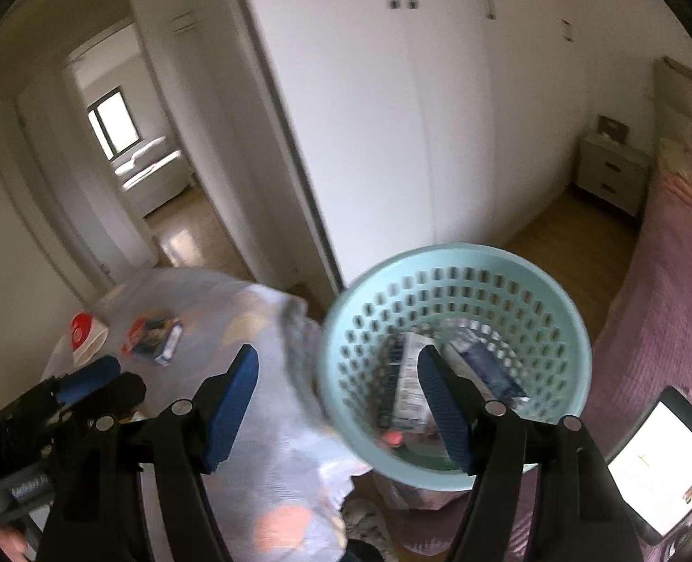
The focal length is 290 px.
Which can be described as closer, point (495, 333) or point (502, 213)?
point (495, 333)

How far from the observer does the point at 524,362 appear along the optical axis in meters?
0.315

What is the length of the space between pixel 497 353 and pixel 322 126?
505 millimetres

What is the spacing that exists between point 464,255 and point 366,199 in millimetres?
392

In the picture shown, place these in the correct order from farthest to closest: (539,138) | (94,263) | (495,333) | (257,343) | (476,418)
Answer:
(94,263)
(539,138)
(495,333)
(257,343)
(476,418)

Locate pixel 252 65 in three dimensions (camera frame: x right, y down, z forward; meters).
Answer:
(-0.174, -0.409, 0.409)

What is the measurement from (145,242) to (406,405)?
2527 mm

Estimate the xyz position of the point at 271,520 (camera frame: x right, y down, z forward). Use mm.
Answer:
(-57, 187, 160)

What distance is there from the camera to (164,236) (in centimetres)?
253.1

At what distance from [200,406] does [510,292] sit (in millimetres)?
349

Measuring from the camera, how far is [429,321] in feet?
1.295

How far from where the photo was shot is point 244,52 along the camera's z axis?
389mm

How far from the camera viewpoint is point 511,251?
1.244 metres

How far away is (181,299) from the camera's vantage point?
36.1cm

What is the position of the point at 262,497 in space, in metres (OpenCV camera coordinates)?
(-0.066, 0.172, 0.173)

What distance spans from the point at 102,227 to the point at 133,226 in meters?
0.297

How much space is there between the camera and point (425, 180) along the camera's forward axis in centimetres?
75.4

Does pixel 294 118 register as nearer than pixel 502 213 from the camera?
Yes

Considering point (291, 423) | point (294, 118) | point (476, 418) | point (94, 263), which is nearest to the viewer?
point (476, 418)

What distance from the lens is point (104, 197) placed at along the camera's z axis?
5.287ft

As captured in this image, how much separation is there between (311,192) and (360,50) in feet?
1.114

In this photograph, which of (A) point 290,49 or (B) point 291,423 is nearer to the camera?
(B) point 291,423

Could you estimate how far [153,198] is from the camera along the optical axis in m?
3.022
